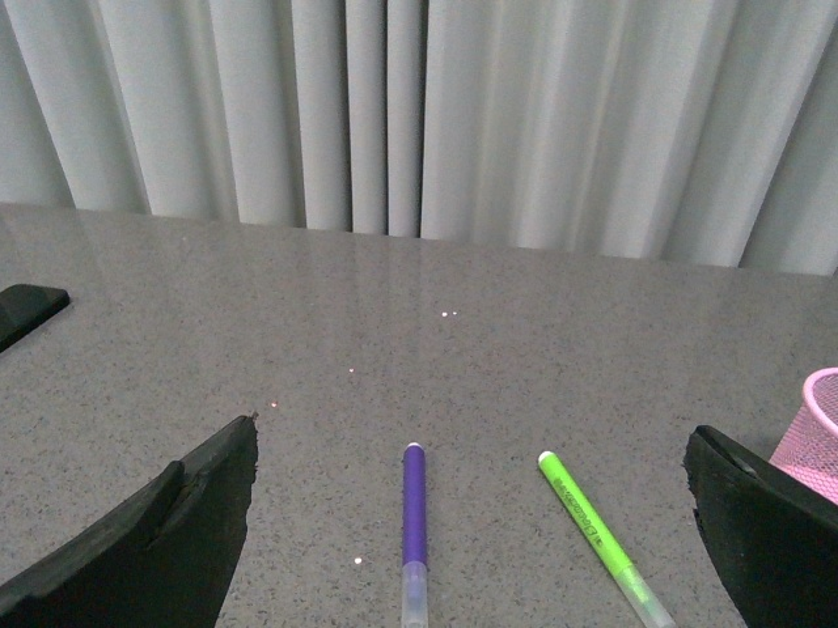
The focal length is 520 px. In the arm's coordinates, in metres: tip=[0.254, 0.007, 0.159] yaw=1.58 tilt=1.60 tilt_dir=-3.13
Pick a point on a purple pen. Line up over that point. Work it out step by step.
Purple pen: pixel (415, 525)
Where the gripper would land: below the image
Error right in the image ~ -0.007 m
Error up in the image ~ 0.151 m
Image right, in the arm's axes = (cos(yaw), sin(yaw)) = (cos(1.58), sin(1.58)) = (-0.009, 1.000)
Image up, in the arm's axes = (-sin(yaw), cos(yaw)) = (-1.000, -0.009)
Move = error right * image right + error up * image up = -0.007 * (-0.009, 1.000) + 0.151 * (-1.000, -0.009) = (-0.151, -0.008) m
New position = tip + move = (0.254, 0.007) + (-0.151, -0.008) = (0.103, -0.001) m
Length of the move = sqrt((-0.151)**2 + (-0.008)**2) = 0.151 m
Lined up before moving (within 0.02 m)? 0.151 >= 0.02, so no
